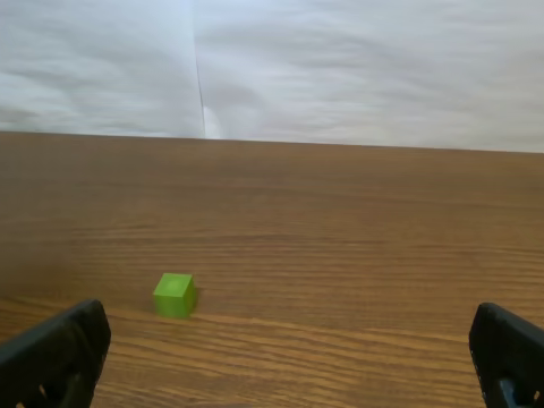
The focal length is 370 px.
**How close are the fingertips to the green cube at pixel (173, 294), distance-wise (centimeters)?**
22.9 cm from the fingertips.

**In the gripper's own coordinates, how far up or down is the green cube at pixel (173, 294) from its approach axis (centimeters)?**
The gripper should go 13.3 cm down.

